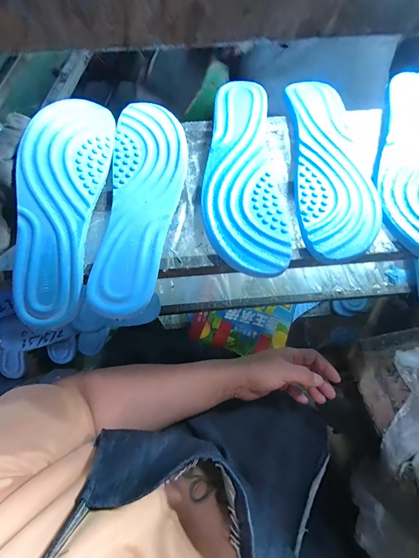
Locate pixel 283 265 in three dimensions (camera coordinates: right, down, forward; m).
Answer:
(0.071, -0.013, 0.240)

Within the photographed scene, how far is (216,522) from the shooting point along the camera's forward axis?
22.0 centimetres

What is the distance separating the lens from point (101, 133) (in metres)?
0.284

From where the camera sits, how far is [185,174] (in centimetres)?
28.3

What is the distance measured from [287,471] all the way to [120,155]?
51.5 cm

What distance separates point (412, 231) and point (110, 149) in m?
0.337

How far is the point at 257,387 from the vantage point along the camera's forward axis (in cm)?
32.4

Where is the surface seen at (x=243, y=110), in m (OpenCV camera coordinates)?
(0.040, -0.203, 0.300)

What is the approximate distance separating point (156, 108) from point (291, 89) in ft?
0.577

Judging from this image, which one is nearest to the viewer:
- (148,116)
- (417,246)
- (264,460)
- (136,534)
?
(136,534)

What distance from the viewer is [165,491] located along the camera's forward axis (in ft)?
0.746

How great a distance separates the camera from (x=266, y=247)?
248 mm

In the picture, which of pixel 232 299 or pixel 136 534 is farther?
pixel 232 299

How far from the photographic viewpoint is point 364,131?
0.985ft

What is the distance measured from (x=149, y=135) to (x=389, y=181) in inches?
10.92

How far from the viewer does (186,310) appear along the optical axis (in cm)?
44.1

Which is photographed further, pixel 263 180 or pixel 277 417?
pixel 277 417

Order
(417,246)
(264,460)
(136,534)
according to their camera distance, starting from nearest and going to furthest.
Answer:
(136,534), (417,246), (264,460)

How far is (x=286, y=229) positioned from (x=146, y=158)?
175 mm

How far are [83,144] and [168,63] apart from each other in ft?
0.935

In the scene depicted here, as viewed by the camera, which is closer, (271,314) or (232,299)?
(232,299)

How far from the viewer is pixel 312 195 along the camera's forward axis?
0.892 ft

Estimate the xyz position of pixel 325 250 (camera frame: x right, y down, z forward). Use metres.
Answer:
(0.113, -0.028, 0.244)
